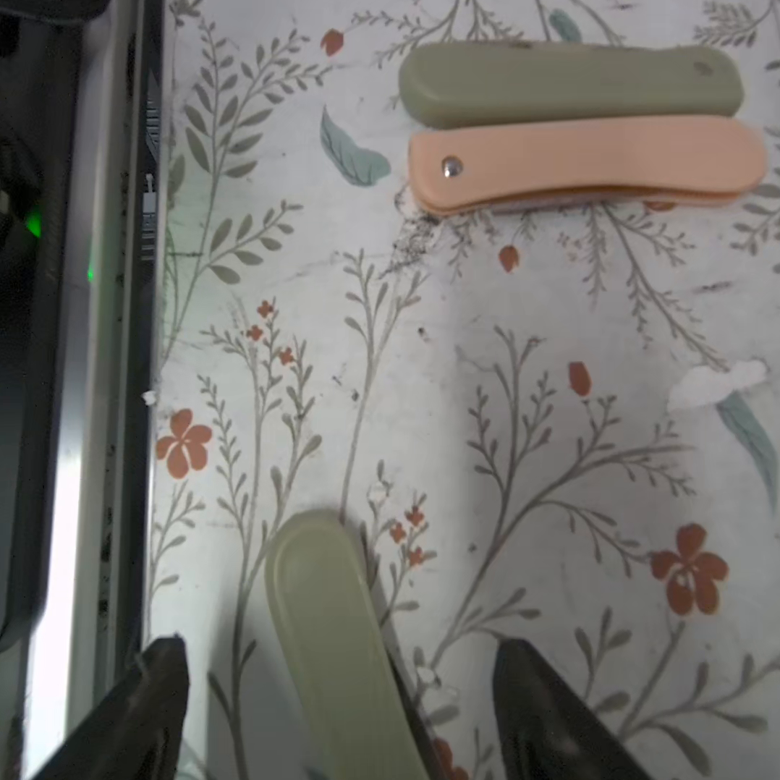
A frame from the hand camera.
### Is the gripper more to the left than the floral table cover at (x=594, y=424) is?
yes

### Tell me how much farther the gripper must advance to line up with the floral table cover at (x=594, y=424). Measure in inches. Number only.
1.9

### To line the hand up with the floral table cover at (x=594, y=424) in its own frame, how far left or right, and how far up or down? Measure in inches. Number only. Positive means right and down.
[2.6, -0.9]

